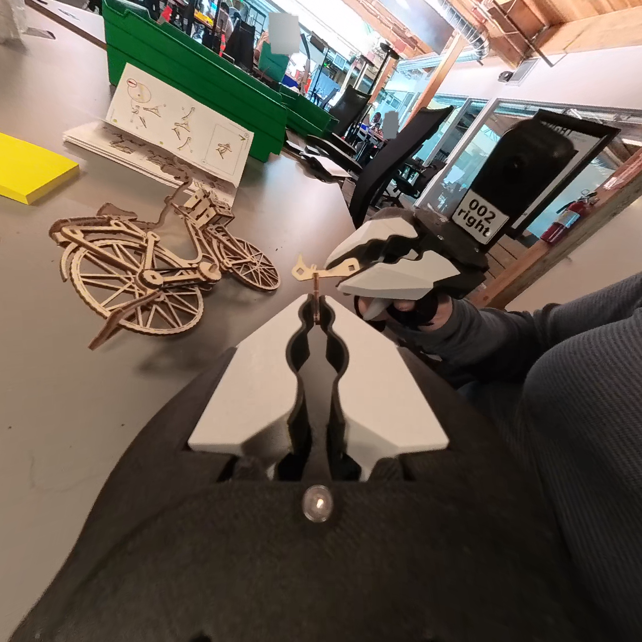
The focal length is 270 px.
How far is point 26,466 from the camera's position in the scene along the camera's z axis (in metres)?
0.104

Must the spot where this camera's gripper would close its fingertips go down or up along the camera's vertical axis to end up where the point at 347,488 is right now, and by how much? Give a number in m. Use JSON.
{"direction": "down", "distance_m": 0.048}

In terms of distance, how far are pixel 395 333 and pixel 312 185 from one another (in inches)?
18.06

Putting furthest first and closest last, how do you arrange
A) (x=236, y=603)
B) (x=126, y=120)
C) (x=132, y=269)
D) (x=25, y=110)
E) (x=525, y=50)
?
(x=525, y=50) → (x=126, y=120) → (x=25, y=110) → (x=132, y=269) → (x=236, y=603)

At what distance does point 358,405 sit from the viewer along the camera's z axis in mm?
74

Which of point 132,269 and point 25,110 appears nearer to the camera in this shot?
point 132,269

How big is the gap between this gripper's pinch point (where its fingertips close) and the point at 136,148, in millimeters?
323

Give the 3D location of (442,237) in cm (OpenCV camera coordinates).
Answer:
(9.7, -6.7, 21.4)

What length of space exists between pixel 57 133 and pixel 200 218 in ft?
0.616

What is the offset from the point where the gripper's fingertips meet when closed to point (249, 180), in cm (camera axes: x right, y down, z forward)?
(-11.7, -21.5, 28.8)

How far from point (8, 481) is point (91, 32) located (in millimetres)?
891

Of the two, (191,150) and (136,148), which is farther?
(191,150)

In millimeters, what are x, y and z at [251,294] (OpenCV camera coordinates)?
(-62, -24, 241)

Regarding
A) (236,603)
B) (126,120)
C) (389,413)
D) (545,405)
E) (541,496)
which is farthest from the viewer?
(126,120)

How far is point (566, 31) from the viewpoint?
164.50 inches

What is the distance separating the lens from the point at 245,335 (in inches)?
8.06

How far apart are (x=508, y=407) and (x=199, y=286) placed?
0.995ft

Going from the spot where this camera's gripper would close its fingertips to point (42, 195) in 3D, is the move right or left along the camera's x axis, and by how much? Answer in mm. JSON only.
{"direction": "left", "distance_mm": 209}

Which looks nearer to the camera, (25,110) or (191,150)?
(25,110)

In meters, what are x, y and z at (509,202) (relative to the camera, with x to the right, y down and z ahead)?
(0.140, -0.089, 0.201)

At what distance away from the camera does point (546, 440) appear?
0.219m

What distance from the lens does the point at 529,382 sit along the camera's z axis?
255 mm

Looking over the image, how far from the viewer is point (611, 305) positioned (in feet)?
0.861

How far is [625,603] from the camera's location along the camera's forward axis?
0.142 metres

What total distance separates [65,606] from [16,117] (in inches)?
15.89

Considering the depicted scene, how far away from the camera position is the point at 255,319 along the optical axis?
0.729 feet

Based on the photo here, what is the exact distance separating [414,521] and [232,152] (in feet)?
1.525
